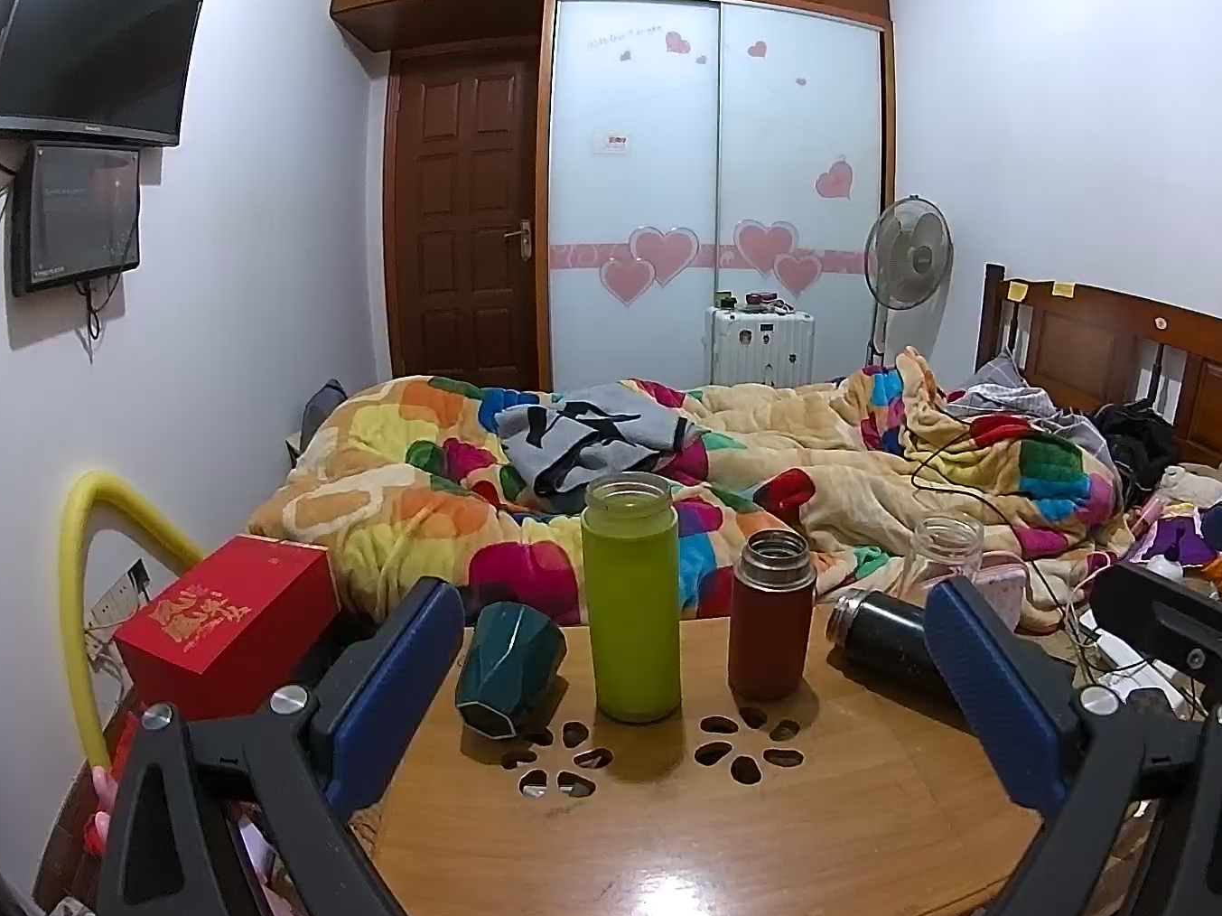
the colourful blanket at pixel (405, 481) distance from viewpoint - 732 mm
width across the tall green cup at pixel (631, 527) - 60 mm
distance the colourful blanket at pixel (405, 481) to the red box at pixel (265, 629) - 345 mm
